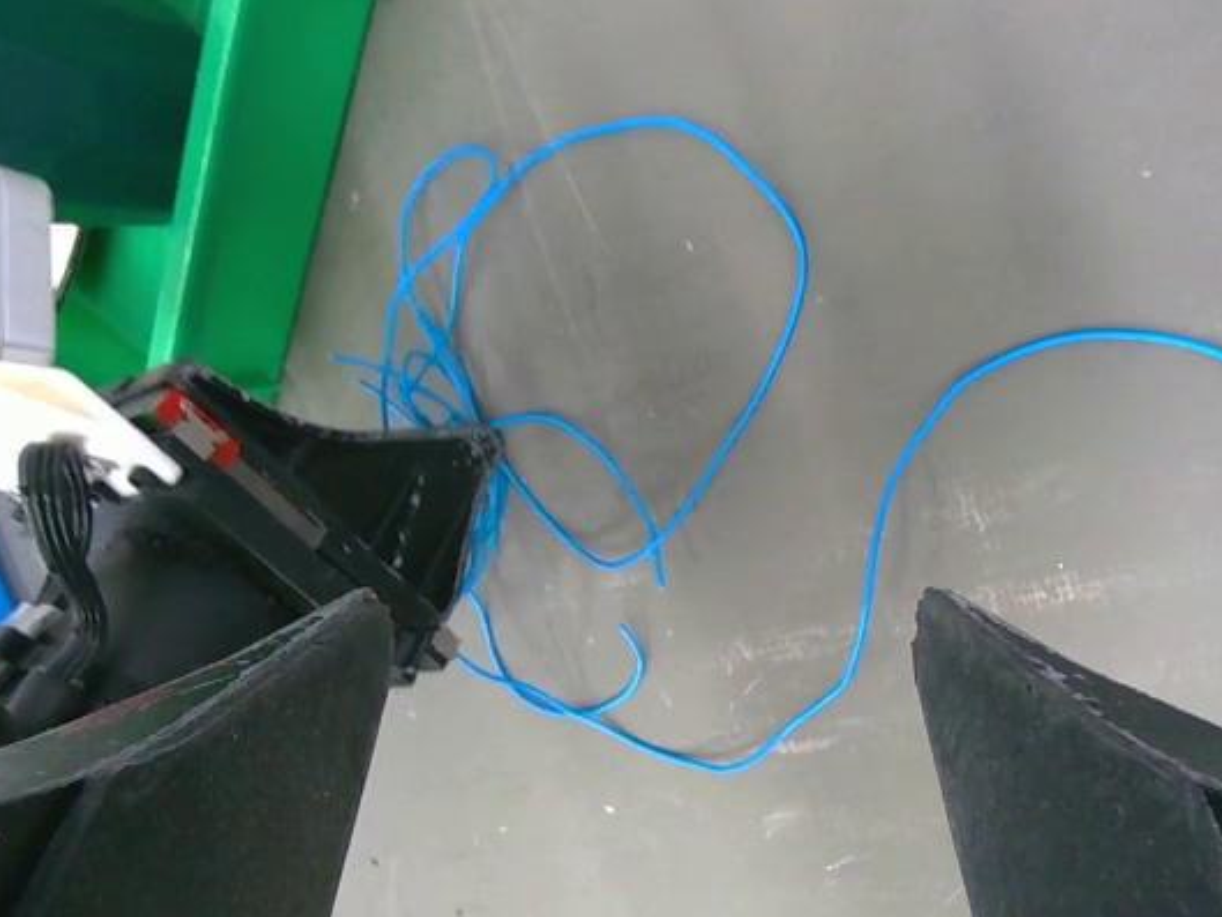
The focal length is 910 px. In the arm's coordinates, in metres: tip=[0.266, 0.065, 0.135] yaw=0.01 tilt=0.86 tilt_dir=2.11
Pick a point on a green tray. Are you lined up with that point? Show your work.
Green tray: at (204, 285)
Going straight down, the gripper lands at: (877, 496)
Error right in the picture ~ -0.211 m
Error up in the picture ~ 0.060 m
Picture right, in the arm's axes = (cos(yaw), sin(yaw)) = (cos(0.01), sin(0.01)) = (1.000, 0.010)
Picture up, in the arm's axes = (-sin(yaw), cos(yaw)) = (-0.010, 1.000)
Move = error right * picture right + error up * picture up = -0.211 * (1.000, 0.010) + 0.060 * (-0.010, 1.000) = (-0.212, 0.058) m
New position = tip + move = (0.266, 0.065) + (-0.212, 0.058) = (0.054, 0.123) m
Distance to move = sqrt((-0.212)**2 + 0.058**2) = 0.220 m
Lined up (within 0.02 m)? 0.220 >= 0.02, so no
